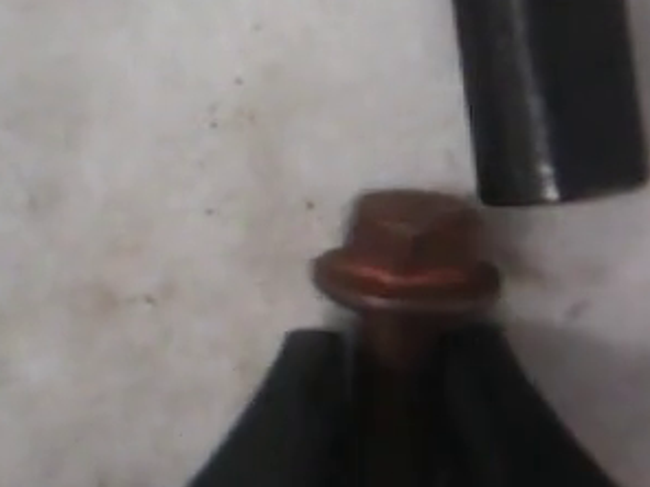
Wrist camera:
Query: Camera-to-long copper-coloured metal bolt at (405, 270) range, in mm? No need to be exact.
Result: ~105 mm
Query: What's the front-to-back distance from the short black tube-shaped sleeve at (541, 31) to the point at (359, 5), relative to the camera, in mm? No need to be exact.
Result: ~20 mm
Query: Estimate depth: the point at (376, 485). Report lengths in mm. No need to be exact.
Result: ~110 mm
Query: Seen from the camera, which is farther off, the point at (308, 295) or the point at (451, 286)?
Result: The point at (308, 295)
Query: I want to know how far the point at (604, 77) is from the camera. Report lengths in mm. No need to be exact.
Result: ~101 mm
